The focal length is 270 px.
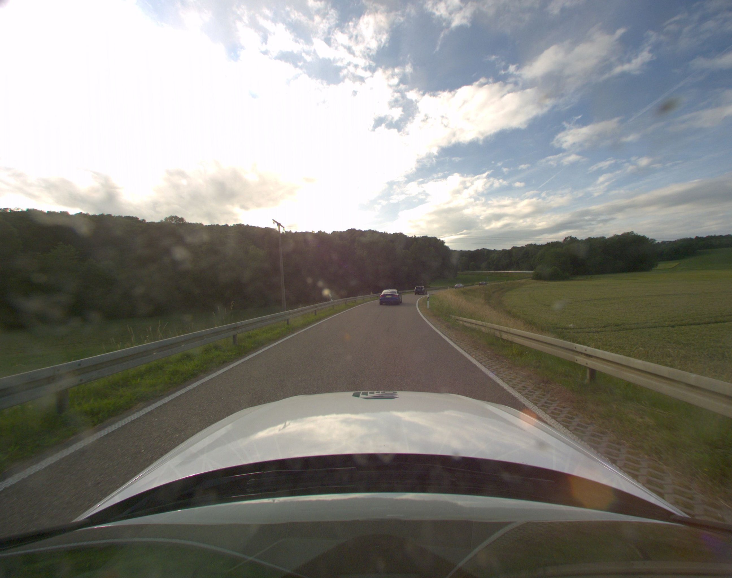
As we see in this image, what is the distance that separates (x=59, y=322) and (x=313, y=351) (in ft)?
347

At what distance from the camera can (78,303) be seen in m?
73.6

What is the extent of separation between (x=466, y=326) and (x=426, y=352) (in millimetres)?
4177

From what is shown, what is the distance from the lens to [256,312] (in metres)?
77.7

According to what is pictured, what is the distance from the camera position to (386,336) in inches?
342

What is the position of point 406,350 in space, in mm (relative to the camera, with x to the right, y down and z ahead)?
(869, 1520, 6655)

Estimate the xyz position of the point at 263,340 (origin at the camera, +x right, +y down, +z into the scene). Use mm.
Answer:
(-3098, 1498, 7859)

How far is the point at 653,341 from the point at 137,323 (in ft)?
293

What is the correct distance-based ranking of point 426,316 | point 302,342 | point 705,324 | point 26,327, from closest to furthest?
point 302,342 → point 426,316 → point 705,324 → point 26,327

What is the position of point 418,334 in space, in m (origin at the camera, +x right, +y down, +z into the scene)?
(1.54, 1.53, 8.91)

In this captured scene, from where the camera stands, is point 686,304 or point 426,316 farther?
point 686,304

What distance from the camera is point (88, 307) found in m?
75.4

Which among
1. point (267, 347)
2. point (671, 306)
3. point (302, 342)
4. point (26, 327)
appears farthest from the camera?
point (26, 327)

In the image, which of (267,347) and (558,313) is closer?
(267,347)

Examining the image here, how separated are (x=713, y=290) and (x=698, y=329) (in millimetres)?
45482

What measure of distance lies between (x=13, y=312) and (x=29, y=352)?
54612mm

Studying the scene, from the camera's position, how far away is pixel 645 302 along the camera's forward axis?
40.9 m

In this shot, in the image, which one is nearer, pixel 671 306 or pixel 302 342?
pixel 302 342

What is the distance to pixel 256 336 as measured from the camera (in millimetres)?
8490

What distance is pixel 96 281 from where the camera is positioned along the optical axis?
78.1 meters

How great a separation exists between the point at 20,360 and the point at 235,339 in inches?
1615

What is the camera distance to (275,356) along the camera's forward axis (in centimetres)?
623

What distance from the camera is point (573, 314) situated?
121 ft
